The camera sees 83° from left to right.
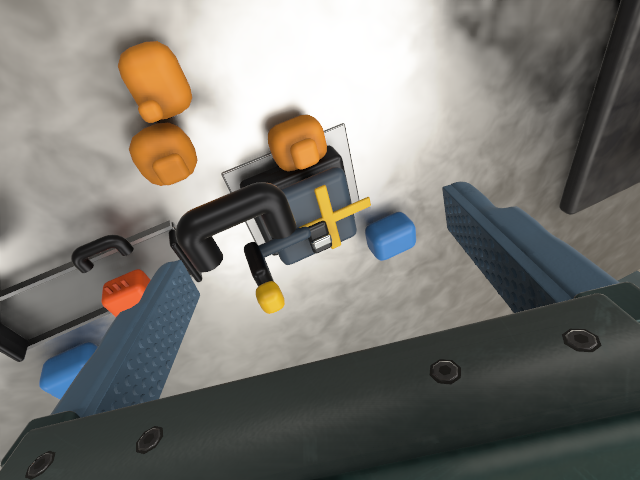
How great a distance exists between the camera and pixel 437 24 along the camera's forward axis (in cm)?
46.0

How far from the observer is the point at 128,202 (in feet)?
1.482

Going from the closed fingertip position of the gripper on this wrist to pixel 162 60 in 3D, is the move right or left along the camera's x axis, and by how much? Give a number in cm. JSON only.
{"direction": "left", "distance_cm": 14.6}

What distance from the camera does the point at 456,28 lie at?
473 mm

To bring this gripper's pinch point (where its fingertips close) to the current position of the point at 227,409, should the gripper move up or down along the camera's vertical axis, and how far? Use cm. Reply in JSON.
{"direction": "down", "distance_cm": 2.8}

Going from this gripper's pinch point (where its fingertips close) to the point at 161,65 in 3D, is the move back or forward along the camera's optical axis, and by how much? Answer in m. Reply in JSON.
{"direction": "forward", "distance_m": 0.188}

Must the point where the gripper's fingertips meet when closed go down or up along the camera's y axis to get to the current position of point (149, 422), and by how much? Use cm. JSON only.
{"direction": "down", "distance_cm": 3.1}

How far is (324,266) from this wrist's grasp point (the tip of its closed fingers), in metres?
0.503

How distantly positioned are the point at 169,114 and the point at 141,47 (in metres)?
0.062

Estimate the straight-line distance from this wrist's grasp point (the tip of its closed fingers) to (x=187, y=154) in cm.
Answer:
29.7

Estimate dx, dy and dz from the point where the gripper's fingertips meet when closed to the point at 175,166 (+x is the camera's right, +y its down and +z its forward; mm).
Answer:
(-148, -78, 223)

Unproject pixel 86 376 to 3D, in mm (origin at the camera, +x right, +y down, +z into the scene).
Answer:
(-65, 38, 101)

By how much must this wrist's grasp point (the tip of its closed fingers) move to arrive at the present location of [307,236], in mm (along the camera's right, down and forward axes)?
(-14, -6, 316)

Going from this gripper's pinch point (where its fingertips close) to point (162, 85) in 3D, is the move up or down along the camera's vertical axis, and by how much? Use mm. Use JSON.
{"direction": "up", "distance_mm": 151}

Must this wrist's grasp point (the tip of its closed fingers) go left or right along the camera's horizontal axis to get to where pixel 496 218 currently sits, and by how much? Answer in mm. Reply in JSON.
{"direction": "right", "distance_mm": 57}

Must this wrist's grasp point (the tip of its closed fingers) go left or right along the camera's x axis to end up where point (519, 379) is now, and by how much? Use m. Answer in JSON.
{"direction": "right", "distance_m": 0.031}

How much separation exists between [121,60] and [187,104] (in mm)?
66

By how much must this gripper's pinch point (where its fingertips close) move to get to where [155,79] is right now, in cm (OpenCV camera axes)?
(-15.4, -15.5, 19.1)

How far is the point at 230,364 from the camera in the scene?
72.6 centimetres

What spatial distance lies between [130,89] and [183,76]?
2.04 inches
